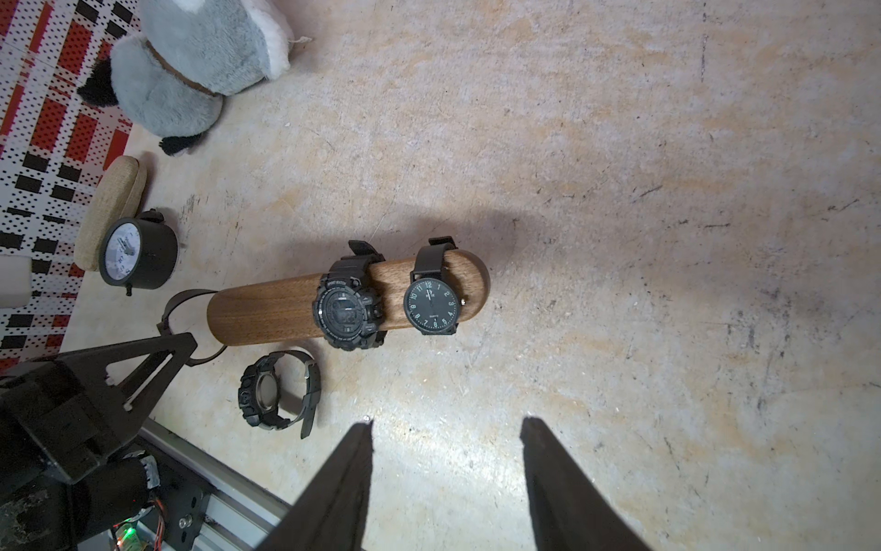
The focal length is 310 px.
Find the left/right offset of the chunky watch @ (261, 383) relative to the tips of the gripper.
7.3 in to the left.
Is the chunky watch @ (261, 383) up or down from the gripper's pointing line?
The gripper should go down.
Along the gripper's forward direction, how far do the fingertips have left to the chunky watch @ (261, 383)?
Still 6.6 in.
